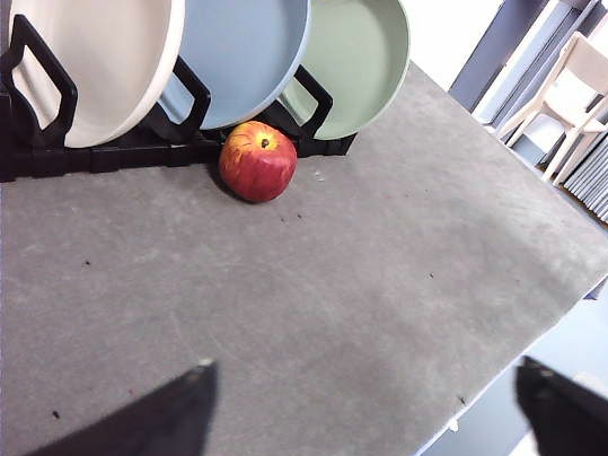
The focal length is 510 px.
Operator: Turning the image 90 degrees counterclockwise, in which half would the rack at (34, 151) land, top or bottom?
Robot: bottom
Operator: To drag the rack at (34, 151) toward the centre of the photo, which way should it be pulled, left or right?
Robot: right
